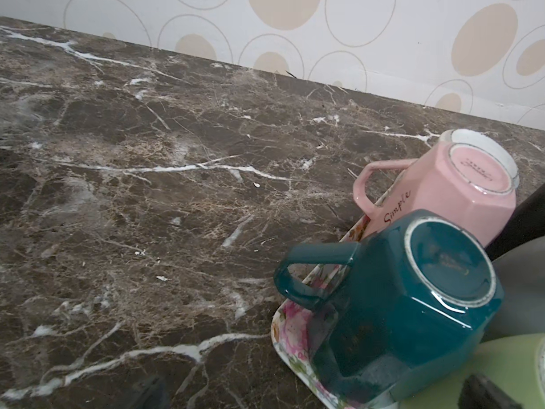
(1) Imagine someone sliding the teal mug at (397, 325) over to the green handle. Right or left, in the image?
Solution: Left.
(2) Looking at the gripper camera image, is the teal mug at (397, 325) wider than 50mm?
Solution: Yes.
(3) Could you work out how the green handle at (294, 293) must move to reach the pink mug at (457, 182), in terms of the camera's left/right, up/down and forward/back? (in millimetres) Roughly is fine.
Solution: Right: 102mm; up: 66mm; back: 4mm.
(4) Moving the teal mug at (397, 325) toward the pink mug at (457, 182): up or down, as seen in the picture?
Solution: Up.
